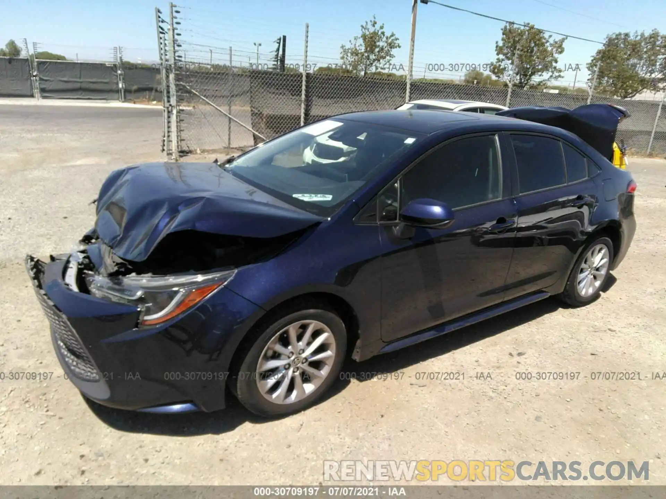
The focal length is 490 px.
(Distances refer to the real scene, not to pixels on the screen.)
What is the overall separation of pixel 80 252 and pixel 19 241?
8.72 ft

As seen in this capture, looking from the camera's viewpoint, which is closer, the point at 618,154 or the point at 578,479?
the point at 578,479

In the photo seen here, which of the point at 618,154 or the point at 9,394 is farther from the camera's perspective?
the point at 618,154

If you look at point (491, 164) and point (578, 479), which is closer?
point (578, 479)

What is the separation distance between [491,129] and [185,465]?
9.75 ft

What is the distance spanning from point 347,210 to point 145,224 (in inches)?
43.9

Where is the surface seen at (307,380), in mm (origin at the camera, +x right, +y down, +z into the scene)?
(-152, 782, 2912)

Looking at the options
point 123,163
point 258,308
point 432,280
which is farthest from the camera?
point 123,163

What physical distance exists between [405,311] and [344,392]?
65 centimetres

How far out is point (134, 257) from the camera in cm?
251

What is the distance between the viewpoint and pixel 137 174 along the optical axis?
10.8ft

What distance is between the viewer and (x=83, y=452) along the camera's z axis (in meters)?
2.51

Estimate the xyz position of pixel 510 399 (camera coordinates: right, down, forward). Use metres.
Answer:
(1.16, 0.98, 3.19)

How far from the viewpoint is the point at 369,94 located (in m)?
11.2

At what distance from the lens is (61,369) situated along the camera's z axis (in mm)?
3162

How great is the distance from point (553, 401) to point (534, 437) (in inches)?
17.8

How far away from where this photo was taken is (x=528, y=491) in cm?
248

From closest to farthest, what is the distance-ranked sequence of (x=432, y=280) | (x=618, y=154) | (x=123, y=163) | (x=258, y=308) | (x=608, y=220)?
(x=258, y=308) < (x=432, y=280) < (x=608, y=220) < (x=618, y=154) < (x=123, y=163)

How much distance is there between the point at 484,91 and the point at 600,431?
38.9ft

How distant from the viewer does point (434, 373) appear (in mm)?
3389

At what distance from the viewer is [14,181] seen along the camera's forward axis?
7535 millimetres

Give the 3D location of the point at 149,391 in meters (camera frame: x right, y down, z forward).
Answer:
(-0.93, 0.72, 2.47)

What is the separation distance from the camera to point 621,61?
92.1 feet
